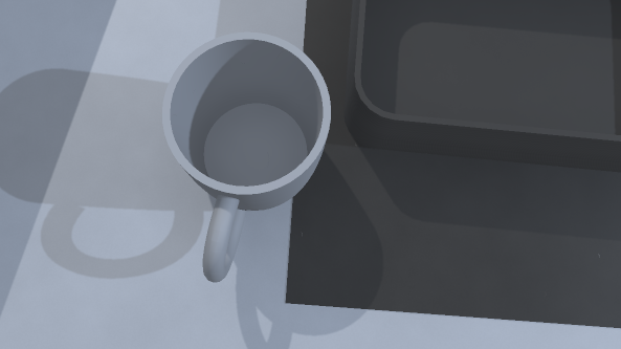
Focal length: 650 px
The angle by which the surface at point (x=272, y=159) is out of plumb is 90 deg.
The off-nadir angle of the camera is 11 deg.
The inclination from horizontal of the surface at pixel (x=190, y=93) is 89 deg.
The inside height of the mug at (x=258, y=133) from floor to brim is 8 centimeters.
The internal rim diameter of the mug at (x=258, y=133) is 7 centimeters.
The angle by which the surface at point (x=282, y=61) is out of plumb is 1 deg.
